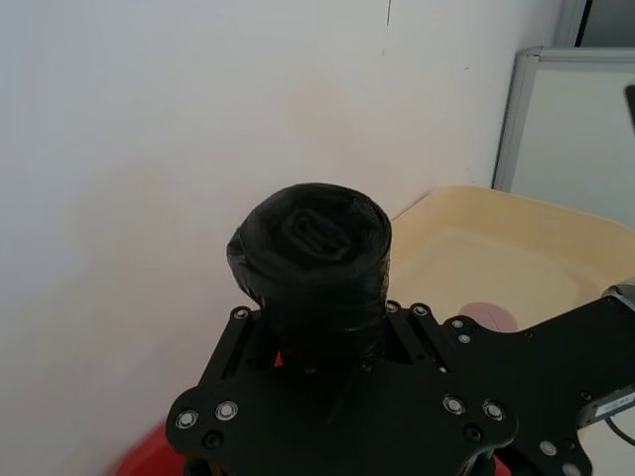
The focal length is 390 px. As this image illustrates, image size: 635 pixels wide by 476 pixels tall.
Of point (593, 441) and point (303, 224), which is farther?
point (593, 441)

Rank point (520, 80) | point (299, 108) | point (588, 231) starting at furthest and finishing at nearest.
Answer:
1. point (520, 80)
2. point (588, 231)
3. point (299, 108)

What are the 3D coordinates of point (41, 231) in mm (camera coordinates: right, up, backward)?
(-132, 4, -186)

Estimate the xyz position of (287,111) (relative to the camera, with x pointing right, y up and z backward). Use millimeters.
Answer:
(-22, 96, -293)

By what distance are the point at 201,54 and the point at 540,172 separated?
81.7cm

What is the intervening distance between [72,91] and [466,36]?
1.641 feet

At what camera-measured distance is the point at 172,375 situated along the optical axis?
0.280m

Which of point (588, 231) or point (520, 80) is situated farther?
point (520, 80)

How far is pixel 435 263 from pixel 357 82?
301 mm

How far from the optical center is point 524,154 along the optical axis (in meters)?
0.830

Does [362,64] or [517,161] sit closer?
[362,64]

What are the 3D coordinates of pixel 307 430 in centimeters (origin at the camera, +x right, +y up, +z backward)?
(-0.2, -4.8, -9.8)

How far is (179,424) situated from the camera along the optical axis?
0.102 m

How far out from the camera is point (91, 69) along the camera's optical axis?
0.595 ft

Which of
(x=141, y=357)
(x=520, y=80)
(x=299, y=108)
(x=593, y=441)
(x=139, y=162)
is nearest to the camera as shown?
(x=139, y=162)

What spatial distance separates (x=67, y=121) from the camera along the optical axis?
0.181 metres

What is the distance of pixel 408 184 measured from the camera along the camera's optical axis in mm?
513

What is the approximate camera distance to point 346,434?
9.6 cm

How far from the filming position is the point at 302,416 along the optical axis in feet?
0.336

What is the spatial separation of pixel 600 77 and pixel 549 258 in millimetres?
404

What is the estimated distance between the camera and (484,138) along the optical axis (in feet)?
2.406

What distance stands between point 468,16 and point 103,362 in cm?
54.9

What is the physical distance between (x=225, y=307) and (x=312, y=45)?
21.1cm
